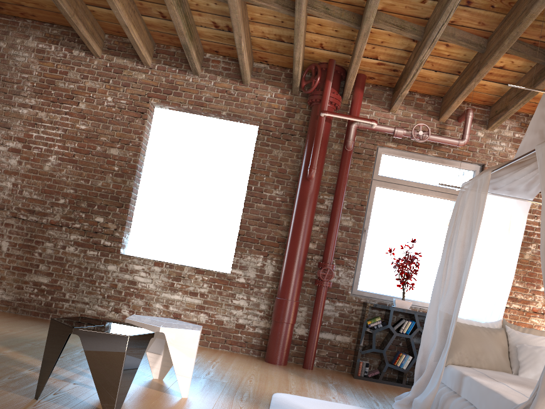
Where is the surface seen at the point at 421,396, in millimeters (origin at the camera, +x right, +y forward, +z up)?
(1243, 4434, -1599)

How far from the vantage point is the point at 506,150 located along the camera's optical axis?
646cm

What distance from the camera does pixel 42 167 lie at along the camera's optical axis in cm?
661

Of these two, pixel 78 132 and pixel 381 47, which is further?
pixel 78 132

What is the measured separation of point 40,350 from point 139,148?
272 centimetres

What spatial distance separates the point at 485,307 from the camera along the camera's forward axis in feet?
16.3

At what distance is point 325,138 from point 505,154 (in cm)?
216

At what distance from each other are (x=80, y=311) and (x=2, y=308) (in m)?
0.88

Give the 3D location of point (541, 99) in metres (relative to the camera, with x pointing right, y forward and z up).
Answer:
(1.98, 4.05, 0.77)

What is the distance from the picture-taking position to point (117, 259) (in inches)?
254

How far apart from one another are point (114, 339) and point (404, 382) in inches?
148

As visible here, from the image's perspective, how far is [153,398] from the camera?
3.76 m

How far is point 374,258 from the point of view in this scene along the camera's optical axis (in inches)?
254

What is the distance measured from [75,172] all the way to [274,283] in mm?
2634

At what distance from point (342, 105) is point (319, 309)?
2.40 m

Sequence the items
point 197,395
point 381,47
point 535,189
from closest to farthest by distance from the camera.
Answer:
point 197,395 < point 535,189 < point 381,47

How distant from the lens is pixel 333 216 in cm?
619

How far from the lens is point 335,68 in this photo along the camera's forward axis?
20.6ft

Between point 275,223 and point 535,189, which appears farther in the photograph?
point 275,223

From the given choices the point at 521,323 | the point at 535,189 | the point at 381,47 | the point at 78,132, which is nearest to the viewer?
the point at 535,189

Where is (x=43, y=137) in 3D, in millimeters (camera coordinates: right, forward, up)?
(-2642, 6653, 760)

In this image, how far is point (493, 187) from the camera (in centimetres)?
504

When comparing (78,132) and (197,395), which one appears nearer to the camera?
(197,395)
